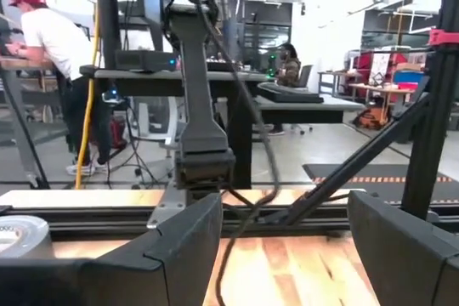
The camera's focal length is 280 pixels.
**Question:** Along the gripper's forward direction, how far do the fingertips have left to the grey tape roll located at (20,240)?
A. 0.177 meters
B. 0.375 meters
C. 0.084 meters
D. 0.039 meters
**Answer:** A. 0.177 meters

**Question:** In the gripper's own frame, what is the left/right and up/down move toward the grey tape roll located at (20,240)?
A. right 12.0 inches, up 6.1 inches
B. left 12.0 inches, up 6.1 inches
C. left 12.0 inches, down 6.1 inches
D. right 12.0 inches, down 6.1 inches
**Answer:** C. left 12.0 inches, down 6.1 inches

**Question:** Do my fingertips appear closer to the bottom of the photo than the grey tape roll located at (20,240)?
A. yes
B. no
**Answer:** B. no

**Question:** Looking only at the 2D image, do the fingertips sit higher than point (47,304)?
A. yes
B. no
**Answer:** A. yes

